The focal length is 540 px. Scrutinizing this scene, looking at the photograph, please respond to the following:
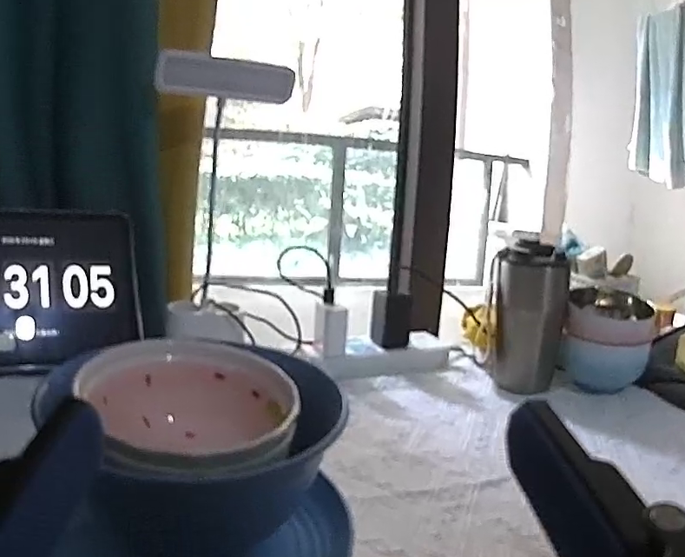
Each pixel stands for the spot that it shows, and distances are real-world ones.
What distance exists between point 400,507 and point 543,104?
2421 mm

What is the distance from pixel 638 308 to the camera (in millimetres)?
580

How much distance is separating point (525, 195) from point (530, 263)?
6.965 ft

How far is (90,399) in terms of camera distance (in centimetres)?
25.9

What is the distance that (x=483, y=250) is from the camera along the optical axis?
101.13 inches

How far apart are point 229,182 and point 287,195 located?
0.25m

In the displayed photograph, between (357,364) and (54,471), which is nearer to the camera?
(54,471)

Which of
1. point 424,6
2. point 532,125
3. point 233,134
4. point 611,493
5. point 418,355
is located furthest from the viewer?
point 532,125

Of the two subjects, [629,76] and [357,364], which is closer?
[357,364]

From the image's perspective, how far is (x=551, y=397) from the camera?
563 mm

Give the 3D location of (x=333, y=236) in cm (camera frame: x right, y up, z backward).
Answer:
(-3.8, 18.3, -233.6)

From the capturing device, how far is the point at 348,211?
232.6 centimetres

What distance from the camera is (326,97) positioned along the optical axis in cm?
218.2

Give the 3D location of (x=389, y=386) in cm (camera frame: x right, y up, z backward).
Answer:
(5.3, -12.0, -58.6)

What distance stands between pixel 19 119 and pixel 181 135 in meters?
0.20

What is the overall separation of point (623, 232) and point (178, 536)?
9.345 ft

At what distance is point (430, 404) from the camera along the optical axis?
1.790ft

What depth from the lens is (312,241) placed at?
2321mm

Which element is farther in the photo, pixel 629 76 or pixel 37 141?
pixel 629 76

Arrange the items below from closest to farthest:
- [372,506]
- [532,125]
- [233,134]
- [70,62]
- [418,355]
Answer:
[372,506]
[70,62]
[418,355]
[233,134]
[532,125]

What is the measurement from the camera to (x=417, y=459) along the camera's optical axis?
428mm

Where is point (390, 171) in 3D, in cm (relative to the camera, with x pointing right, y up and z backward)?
(21.6, 47.4, -233.7)

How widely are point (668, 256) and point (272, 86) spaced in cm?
251.6
